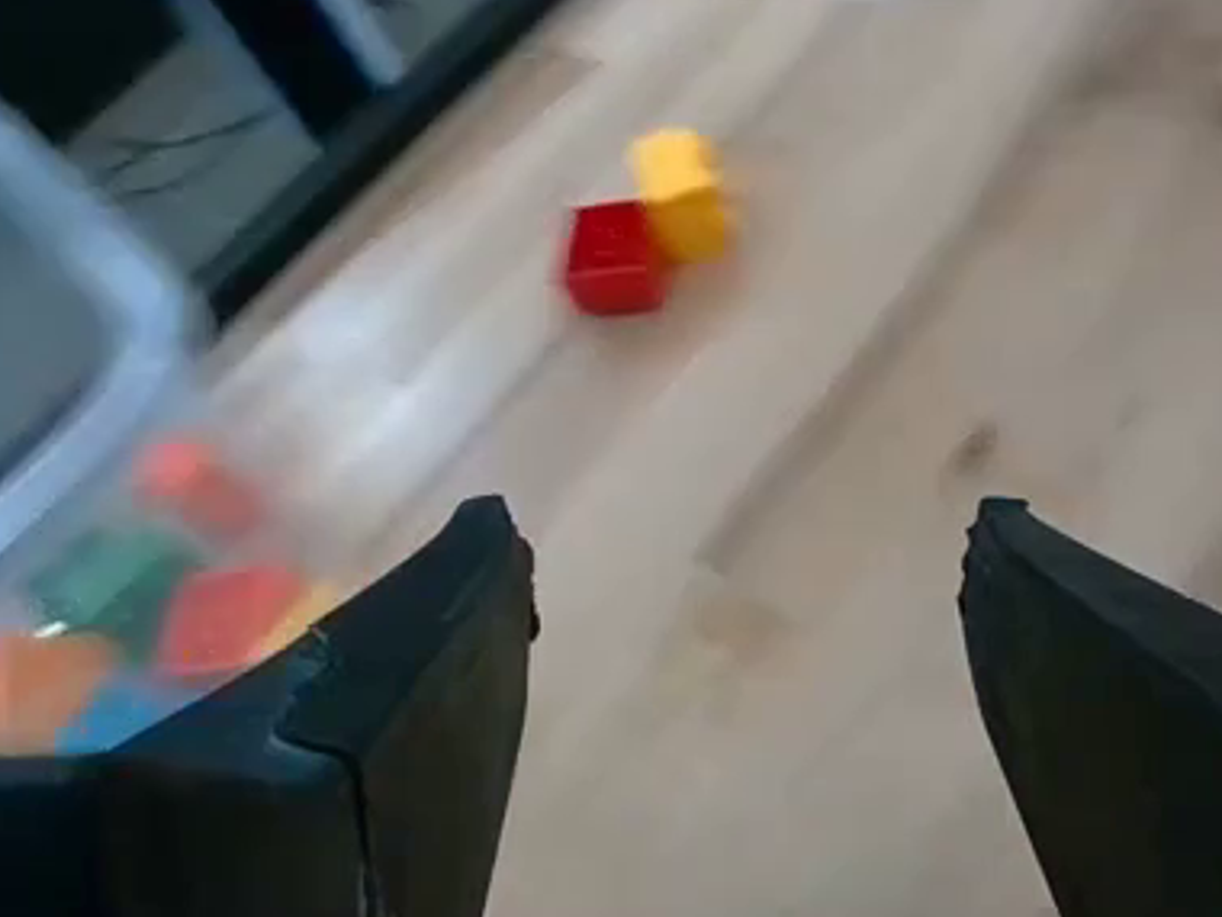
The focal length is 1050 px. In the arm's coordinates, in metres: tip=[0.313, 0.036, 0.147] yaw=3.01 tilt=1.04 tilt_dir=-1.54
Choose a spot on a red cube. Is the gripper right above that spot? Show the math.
Red cube: at (615, 271)
Going straight down, the gripper lands at: (901, 882)
Error right in the image ≈ -0.062 m
Error up in the image ≈ 0.179 m
Image right, in the arm's axes = (cos(yaw), sin(yaw)) = (cos(3.01), sin(3.01)) = (-0.991, 0.131)
Image up, in the arm's axes = (-sin(yaw), cos(yaw)) = (-0.131, -0.991)
Move = error right × image right + error up × image up = -0.062 × (-0.991, 0.131) + 0.179 × (-0.131, -0.991) = (0.038, -0.186) m
Goal = tip + move = (0.313, 0.036) + (0.038, -0.186) = (0.351, -0.150) m
Length of the move = √(0.038² + (-0.186)²) = 0.190 m
Lined up (within 0.02 m)? 0.190 ≥ 0.02, so no
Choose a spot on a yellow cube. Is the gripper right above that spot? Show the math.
Yellow cube: at (670, 159)
Going straight down, the gripper lands at: (901, 882)
Error right in the image ≈ -0.040 m
Error up in the image ≈ 0.214 m
Image right, in the arm's axes = (cos(yaw), sin(yaw)) = (cos(3.01), sin(3.01)) = (-0.991, 0.131)
Image up, in the arm's axes = (-sin(yaw), cos(yaw)) = (-0.131, -0.991)
Move = error right × image right + error up × image up = -0.040 × (-0.991, 0.131) + 0.214 × (-0.131, -0.991) = (0.012, -0.217) m
Goal = tip + move = (0.313, 0.036) + (0.012, -0.217) = (0.325, -0.181) m
Length of the move = √(0.012² + (-0.217)²) = 0.217 m
Lined up (within 0.02 m)? 0.217 ≥ 0.02, so no
